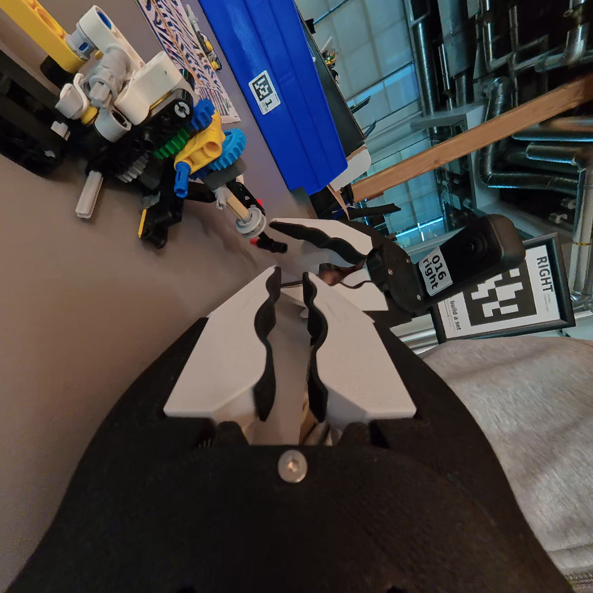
Prompt: How far does pixel (506,121) lie from the point of view of this shot?
Response: about 7.3 ft

Prompt: Checking: how far is pixel (519,14) from pixel (567,26)?
Response: about 2.5 ft

Prompt: Hey, which is nearer the camera, pixel (520,9) or pixel (223,163)?
Response: pixel (223,163)

Prompt: Quick check: how far is pixel (506,121) from pixel (223,163)?
Response: about 10.6 ft

Prompt: Camera distance of pixel (289,225)?
Response: about 0.6 ft

Prompt: How much distance separates the camera from pixel (519,14)?
Response: about 9.4 ft

Prompt: I want to know how far pixel (567,26) is from the camera.
Response: about 8.0 ft

